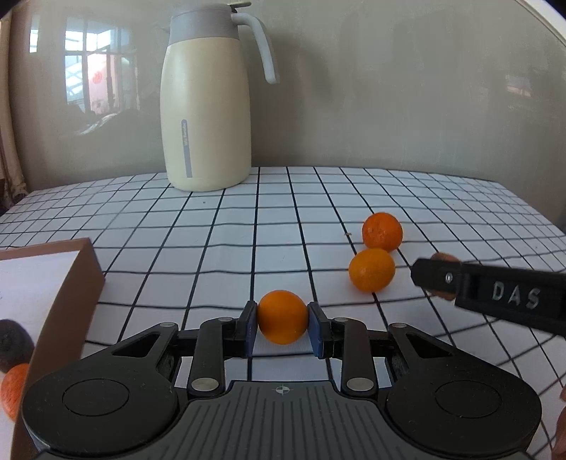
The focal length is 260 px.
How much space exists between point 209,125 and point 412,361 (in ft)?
1.088

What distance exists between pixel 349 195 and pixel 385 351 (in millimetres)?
293

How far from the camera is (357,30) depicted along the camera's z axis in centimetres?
34.4

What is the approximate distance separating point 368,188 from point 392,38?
1.012 ft

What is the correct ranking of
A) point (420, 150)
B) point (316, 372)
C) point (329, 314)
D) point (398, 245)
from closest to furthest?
1. point (316, 372)
2. point (329, 314)
3. point (398, 245)
4. point (420, 150)

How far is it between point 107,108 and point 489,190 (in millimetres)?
799

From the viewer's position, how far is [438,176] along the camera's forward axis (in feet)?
1.508

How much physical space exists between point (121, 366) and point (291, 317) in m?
0.090

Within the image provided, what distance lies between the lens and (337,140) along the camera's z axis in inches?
18.09

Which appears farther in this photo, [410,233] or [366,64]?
[366,64]

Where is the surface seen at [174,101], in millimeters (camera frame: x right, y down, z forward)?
(-140, -186, 287)

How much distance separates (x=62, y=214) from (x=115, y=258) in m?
0.209

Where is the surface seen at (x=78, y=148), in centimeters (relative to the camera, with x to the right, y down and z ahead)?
(-44.3, -20.8, 42.0)

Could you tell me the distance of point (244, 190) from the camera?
0.360m

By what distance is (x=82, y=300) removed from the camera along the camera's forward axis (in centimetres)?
15.3

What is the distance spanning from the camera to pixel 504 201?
0.377 meters

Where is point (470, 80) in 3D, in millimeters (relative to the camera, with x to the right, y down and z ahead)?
(406, -355, 378)

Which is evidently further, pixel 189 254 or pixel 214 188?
pixel 214 188

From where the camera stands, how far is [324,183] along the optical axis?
1.270ft

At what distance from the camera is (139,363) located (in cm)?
6.3

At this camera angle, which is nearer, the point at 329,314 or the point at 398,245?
the point at 329,314

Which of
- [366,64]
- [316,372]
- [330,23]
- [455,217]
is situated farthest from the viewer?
[366,64]

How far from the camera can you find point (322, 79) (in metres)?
0.397
